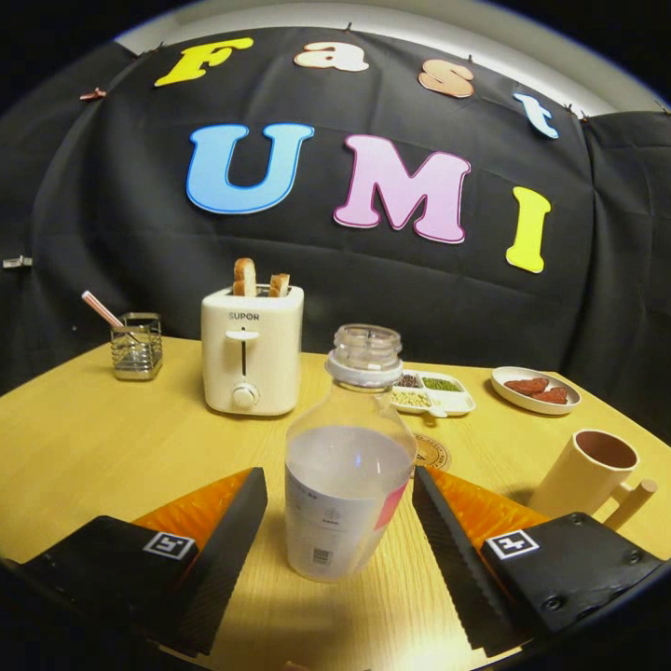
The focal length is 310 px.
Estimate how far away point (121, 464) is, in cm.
22.6
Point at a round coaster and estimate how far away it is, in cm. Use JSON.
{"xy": [433, 453], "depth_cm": 33.6}
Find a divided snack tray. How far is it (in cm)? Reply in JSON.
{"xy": [433, 390], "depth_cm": 49.6}
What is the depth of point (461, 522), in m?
0.09
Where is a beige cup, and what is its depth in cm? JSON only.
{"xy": [589, 472], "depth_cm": 16.4}
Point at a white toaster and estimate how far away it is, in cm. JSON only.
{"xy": [252, 350], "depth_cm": 33.2}
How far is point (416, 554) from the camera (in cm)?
18.6
